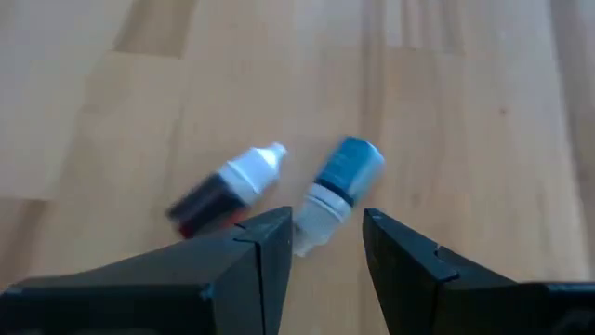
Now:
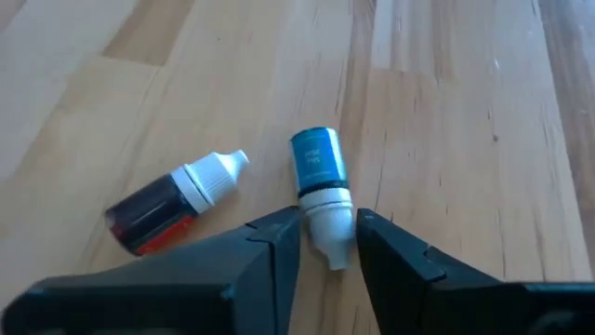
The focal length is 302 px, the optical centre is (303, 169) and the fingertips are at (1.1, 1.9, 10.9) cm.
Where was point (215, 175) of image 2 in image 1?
[258, 169]
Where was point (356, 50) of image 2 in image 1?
[370, 28]
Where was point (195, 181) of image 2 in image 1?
[242, 177]
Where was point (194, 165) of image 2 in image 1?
[239, 162]
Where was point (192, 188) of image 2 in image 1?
[240, 183]
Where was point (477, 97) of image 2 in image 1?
[485, 69]
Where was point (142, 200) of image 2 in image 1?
[198, 199]
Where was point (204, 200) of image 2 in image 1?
[252, 192]
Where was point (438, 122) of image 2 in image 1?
[451, 97]
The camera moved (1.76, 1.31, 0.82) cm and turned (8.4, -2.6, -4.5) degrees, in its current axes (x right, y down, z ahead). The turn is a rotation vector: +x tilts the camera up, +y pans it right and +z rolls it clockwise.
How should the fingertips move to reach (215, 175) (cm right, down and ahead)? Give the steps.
Match in image 1: (258, 169)
Lens distortion: small
With the camera's turn undone = (258, 169) rotated by (-8.4, 2.6, 4.5) degrees = (270, 210)
Shift in x = 270 - 215 = 55 px
Pixels from centre = 270 - 303 = -33 px
Depth = (focal length * move right - pixels from centre * move ahead) / shift = (302 * 1.76 - (-33) * 0.82) / 55 = (531.52 - (-27.06)) / 55 = 558.58 / 55 = 10.2 cm
Right of the camera = (x - centre x) * depth / focal length = (215 - 303) * 10.2 / 302 = -3.0 cm
Down from the camera = (y - centre y) * depth / focal length = (175 - 169) * 10.2 / 302 = 0.2 cm
Offset = (right, down, depth) - fingertips = (-3.0, 0.2, 10.2) - (1.1, 1.9, 10.9) = (-4.1, -1.7, -0.7) cm
Between the fingers? maybe
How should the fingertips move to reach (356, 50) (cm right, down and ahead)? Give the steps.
Match in image 1: (370, 28)
Lens distortion: small
With the camera's turn undone = (370, 28) rotated by (-8.4, 2.6, 4.5) degrees = (389, 83)
Shift in x = 389 - 356 = 33 px
Pixels from centre = 389 - 303 = 86 px
Depth = (focal length * move right - pixels from centre * move ahead) / shift = (302 * 1.76 - 86 * 0.82) / 33 = (531.52 - 70.52) / 33 = 461 / 33 = 14.0 cm
Right of the camera = (x - centre x) * depth / focal length = (356 - 303) * 14.0 / 302 = 2.5 cm
Down from the camera = (y - centre y) * depth / focal length = (50 - 169) * 14.0 / 302 = -5.5 cm
Offset = (right, down, depth) - fingertips = (2.5, -5.5, 14.0) - (1.1, 1.9, 10.9) = (1.4, -7.4, 3.1) cm
Between the fingers? no
